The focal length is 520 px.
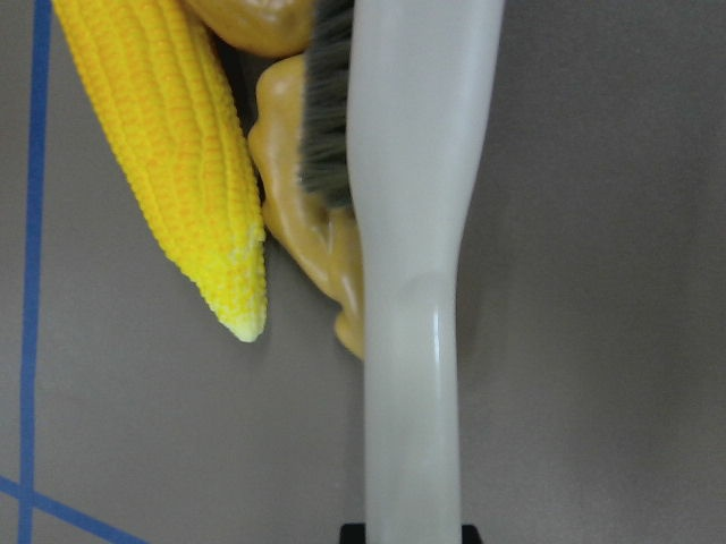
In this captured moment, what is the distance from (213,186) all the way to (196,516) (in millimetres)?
166

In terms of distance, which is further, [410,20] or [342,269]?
[342,269]

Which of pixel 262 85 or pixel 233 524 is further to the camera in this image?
pixel 233 524

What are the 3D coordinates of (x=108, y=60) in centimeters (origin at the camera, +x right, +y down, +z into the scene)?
(-9.4, -7.7, 19.3)

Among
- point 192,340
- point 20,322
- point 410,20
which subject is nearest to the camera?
point 410,20

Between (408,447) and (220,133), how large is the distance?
139 millimetres

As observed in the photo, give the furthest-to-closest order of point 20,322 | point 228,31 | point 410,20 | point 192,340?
1. point 20,322
2. point 192,340
3. point 228,31
4. point 410,20

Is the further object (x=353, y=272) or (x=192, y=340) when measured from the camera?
(x=192, y=340)

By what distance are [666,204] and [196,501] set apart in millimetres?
239

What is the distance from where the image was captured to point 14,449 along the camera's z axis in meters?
0.288

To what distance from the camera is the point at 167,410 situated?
0.250m

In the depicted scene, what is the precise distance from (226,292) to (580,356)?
0.132 m

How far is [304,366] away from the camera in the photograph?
224 mm

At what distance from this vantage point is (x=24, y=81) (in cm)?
24.3

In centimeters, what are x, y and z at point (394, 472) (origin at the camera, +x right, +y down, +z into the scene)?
(0.7, 4.4, 11.5)

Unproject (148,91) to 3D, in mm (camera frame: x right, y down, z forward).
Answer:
(-79, -66, 192)

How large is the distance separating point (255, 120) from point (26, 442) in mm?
220

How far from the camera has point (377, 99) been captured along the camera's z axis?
112 mm

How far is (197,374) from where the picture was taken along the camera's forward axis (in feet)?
0.792

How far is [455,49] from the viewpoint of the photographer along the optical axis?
0.109 metres

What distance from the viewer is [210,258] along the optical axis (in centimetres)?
19.4

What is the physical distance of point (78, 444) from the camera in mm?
272

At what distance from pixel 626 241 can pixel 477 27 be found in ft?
0.338
